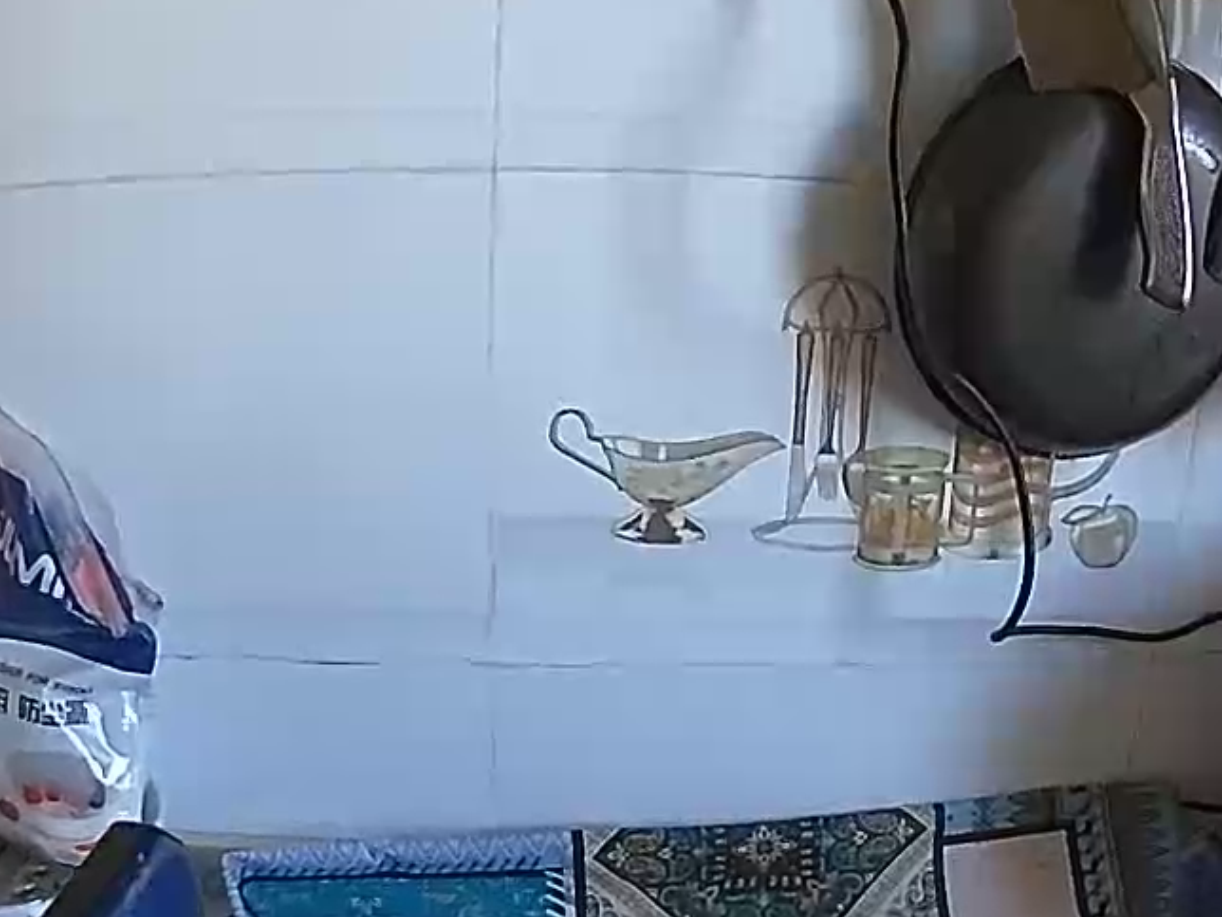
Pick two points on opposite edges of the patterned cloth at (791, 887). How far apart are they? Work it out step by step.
Real size: about 24.4 cm
Endpoints: (585, 904), (944, 876)
Apparent size = sqrt((944 - 585)^2 + (904 - 876)^2) = 360 px
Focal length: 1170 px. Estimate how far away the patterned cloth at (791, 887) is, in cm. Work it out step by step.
Depth = focal length * real size / apparent size = 1170 * 24.4 / 360 = 79.3 cm
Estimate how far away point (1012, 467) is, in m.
0.64
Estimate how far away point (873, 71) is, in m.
0.63
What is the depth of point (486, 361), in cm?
65.8
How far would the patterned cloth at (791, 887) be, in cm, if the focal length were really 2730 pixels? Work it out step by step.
Depth = focal length * real size / apparent size = 2730 * 24.4 / 360 = 185.0 cm
